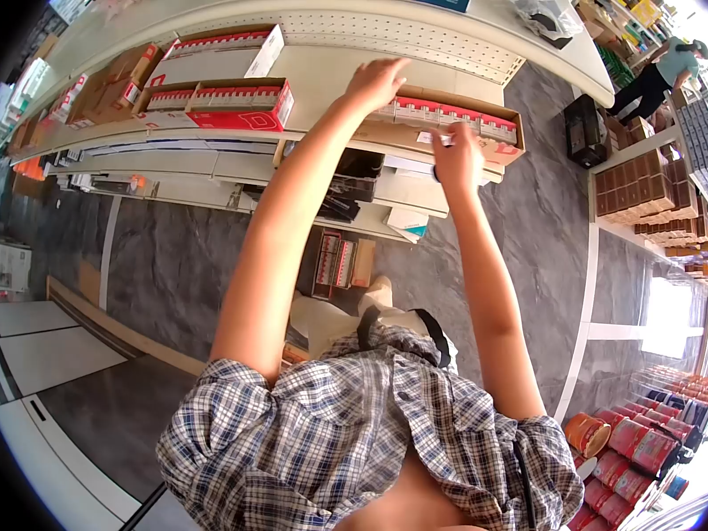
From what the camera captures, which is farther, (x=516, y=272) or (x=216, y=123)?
(x=516, y=272)

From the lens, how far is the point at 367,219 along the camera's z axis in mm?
1271

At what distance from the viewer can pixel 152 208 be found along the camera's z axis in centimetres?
146.8

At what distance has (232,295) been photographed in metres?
0.249

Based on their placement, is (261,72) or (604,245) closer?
(261,72)

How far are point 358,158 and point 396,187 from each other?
173 millimetres

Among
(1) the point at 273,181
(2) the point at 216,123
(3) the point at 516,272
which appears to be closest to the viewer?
(1) the point at 273,181

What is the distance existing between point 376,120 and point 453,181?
0.171 m

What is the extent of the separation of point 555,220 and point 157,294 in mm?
2729

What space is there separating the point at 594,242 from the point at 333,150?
6.988 feet

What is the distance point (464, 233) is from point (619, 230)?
2192 mm

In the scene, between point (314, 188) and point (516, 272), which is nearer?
point (314, 188)

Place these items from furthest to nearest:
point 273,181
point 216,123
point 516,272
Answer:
point 516,272
point 216,123
point 273,181

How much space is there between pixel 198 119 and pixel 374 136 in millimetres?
384

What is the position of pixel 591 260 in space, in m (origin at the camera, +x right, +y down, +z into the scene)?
(1.780, -0.016, 1.466)

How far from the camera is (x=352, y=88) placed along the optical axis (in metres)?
0.348

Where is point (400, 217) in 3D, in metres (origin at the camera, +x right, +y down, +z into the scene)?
(0.224, -0.232, 1.278)

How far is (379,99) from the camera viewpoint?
0.347 m

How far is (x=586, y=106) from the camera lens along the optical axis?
3.966 ft

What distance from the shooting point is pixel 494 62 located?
43.2 cm

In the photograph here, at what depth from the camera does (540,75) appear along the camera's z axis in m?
1.707

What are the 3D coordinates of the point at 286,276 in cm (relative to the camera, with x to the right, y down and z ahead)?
(-7.3, 1.2, 28.9)

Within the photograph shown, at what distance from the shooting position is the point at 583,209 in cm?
147.4
